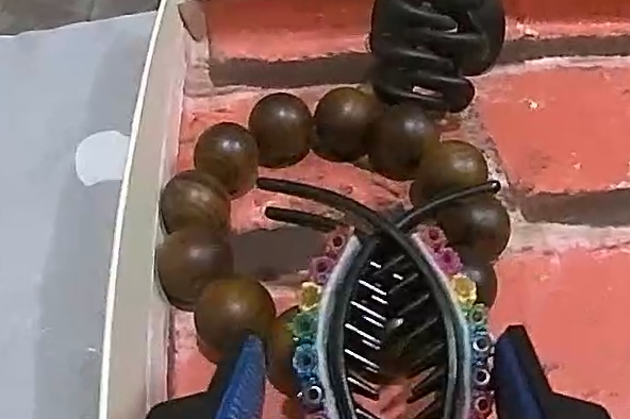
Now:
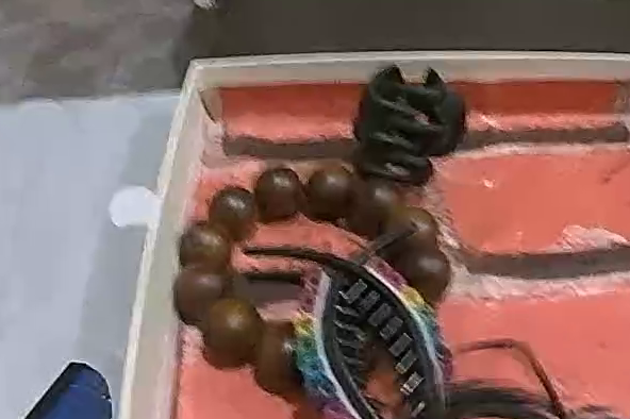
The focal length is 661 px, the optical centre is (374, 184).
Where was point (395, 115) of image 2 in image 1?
[421, 24]
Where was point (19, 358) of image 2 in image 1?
out of view
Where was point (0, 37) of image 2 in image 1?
out of view
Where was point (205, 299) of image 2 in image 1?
[197, 277]
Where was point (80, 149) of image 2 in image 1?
[38, 89]
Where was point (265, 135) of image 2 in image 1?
[261, 55]
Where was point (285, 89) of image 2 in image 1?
out of view
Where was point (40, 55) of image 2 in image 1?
out of view
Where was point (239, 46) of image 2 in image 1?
out of view
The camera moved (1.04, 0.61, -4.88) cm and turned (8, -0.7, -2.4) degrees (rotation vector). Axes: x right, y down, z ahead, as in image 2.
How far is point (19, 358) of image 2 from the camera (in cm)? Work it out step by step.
Match in image 1: out of view, so can't triangulate
Estimated depth: about 18.6 cm
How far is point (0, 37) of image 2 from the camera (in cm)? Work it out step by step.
Match in image 1: out of view, so can't triangulate
Estimated depth: about 200.4 cm
